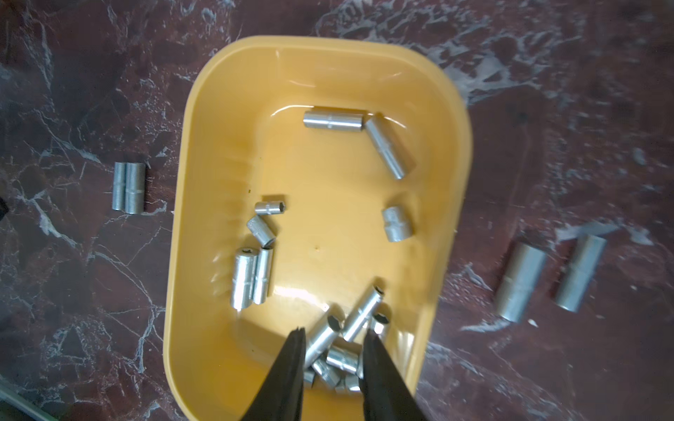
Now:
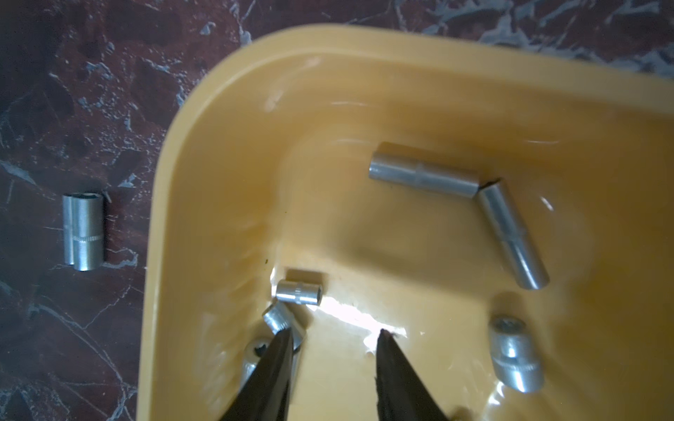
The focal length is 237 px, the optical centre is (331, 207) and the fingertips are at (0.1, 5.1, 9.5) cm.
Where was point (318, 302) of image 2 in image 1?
[281, 211]
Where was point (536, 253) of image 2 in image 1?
[399, 155]
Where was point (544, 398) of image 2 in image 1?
[412, 246]
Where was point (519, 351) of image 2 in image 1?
[393, 216]
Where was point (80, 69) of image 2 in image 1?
[135, 84]
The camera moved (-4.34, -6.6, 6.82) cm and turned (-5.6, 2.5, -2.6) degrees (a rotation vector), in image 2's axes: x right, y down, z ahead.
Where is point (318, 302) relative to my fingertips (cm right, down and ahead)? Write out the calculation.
Same point in image 1: (281, 211)
Lens distortion: small
With the camera's turn undone = (281, 211) rotated by (5.6, -2.5, 2.6) degrees = (270, 185)
Shift in y = 185 - 302 = -117 px
Pixels from centre = 185 - 207 = -22 px
Depth = (focal length · move down - pixels from centre · move ahead) / shift = (237 · (-6.6) - (-22) · 6.82) / (-117) = (-1564.2 - (-150.04)) / (-117) = -1414.16 / (-117) = 12.1 cm
Right of the camera ≈ -0.7 cm
Down from the camera ≈ 4.5 cm
From the fingertips = (right, down, depth) - fingertips = (-0.7, 4.5, 12.1) - (0.1, 5.1, 9.5) = (-0.8, -0.6, 2.6) cm
Between the fingers? no
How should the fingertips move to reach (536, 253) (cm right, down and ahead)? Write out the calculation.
Same point in image 1: (399, 155)
Lens distortion: small
With the camera's turn undone = (399, 155) rotated by (5.6, -2.5, 2.6) degrees = (392, 134)
Shift in x = 392 - 536 = -144 px
Pixels from centre = 392 - 331 = 61 px
Depth = (focal length · move right - pixels from centre · move ahead) / shift = (237 · (-4.34) - 61 · 6.82) / (-144) = (-1028.58 - 416.02) / (-144) = -1444.6 / (-144) = 10.0 cm
Right of the camera ≈ 8.7 cm
Down from the camera ≈ 1.8 cm
From the fingertips = (right, down, depth) - fingertips = (8.7, 1.8, 10.0) - (0.1, 5.1, 9.5) = (8.6, -3.3, 0.5) cm
Between the fingers? no
